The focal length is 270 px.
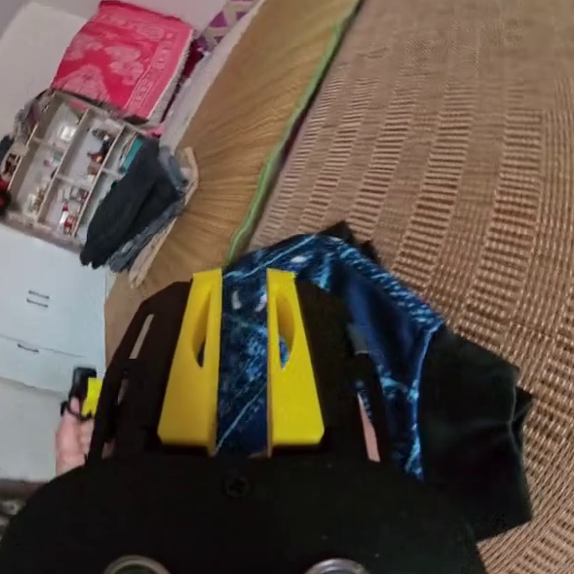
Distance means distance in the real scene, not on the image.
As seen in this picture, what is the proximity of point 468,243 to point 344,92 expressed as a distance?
0.38 m

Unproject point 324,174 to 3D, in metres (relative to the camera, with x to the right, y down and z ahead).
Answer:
(0.063, -0.179, 0.424)

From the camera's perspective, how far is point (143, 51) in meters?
1.85

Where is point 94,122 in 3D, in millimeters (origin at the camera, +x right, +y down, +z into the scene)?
(-2030, -1785, 2167)

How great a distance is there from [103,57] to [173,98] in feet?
2.89

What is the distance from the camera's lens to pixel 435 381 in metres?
0.21

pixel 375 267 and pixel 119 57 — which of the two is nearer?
pixel 375 267

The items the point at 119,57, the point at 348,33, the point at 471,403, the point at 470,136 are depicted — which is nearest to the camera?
the point at 471,403

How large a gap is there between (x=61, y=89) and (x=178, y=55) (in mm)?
1231

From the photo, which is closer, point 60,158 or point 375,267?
point 375,267

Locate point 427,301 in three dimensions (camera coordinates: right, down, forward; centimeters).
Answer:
(14.3, 1.5, 26.3)

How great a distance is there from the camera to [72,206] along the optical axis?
2395mm

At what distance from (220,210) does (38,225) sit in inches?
112.86

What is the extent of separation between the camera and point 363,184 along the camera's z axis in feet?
1.19

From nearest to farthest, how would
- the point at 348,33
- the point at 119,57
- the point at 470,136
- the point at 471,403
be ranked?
the point at 471,403 < the point at 470,136 < the point at 348,33 < the point at 119,57

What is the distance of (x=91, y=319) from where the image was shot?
7.815 feet

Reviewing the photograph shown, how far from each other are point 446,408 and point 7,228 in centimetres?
305.1

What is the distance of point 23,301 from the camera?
1.90 metres

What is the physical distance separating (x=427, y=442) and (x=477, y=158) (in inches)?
11.32

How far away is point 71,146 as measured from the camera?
2.12 metres

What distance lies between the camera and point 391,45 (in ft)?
1.26

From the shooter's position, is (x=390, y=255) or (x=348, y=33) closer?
(x=390, y=255)

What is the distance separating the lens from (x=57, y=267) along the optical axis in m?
2.04
